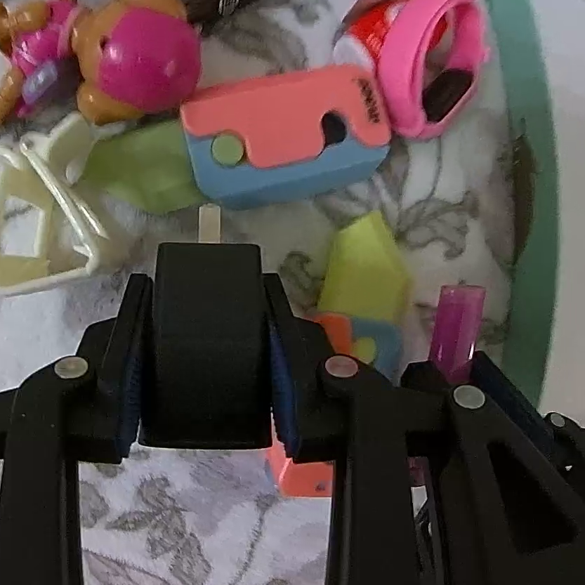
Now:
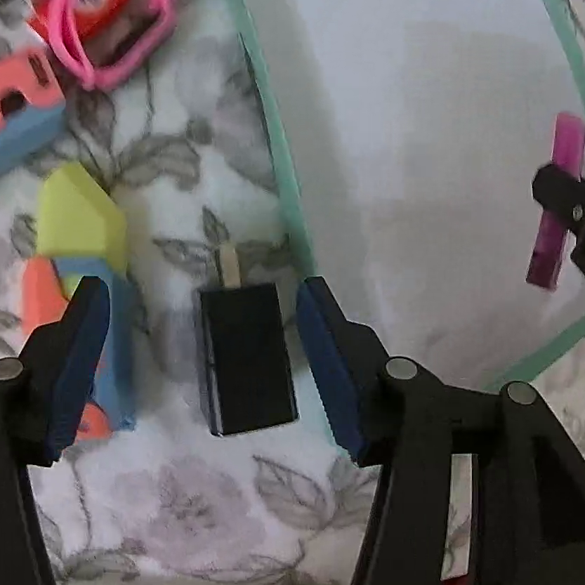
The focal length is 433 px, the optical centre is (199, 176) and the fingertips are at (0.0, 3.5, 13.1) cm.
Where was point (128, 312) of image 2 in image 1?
[388, 377]
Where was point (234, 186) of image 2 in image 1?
[486, 264]
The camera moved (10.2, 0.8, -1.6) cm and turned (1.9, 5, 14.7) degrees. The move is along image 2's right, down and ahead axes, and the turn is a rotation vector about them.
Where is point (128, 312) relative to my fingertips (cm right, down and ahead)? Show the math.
In image 1: (388, 377)
Lens distortion: too large to triangulate
Estimated depth ≈ 15.7 cm
Right of the camera ≈ -2.7 cm
Down from the camera ≈ 5.2 cm
From the fingertips = (right, down, depth) - fingertips = (-2.7, 5.2, 15.7) - (0.0, 3.5, 13.1) = (-2.7, 1.7, 2.6) cm
If I closed now, would that point be between the fingertips? no
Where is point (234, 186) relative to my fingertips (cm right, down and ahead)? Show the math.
In image 1: (486, 264)
Lens distortion: too large to triangulate
Estimated depth ≈ 18.1 cm
Right of the camera = (x - centre x) × depth / focal length = (234 - 199) × 18.1 / 433 = 1.5 cm
Down from the camera = (y - centre y) × depth / focal length = (186 - 176) × 18.1 / 433 = 0.4 cm
From the fingertips = (right, down, depth) - fingertips = (1.5, 0.4, 18.1) - (0.0, 3.5, 13.1) = (1.5, -3.1, 5.0) cm
If I closed now, would that point be between the fingertips? no
